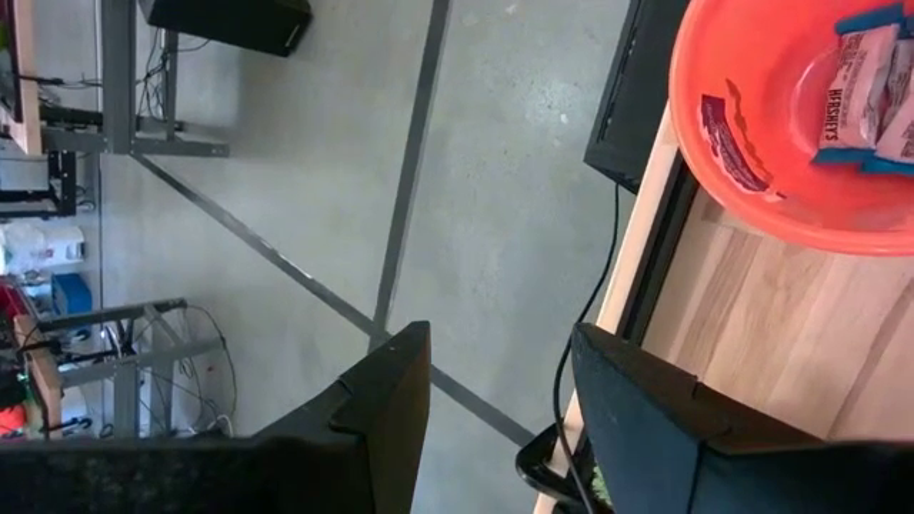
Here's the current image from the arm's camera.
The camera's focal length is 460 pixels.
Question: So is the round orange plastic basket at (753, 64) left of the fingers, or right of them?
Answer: right

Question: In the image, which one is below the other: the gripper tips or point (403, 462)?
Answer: point (403, 462)

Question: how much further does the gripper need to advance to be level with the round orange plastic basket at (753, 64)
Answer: 20.8 centimeters

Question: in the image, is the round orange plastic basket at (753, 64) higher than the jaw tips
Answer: yes

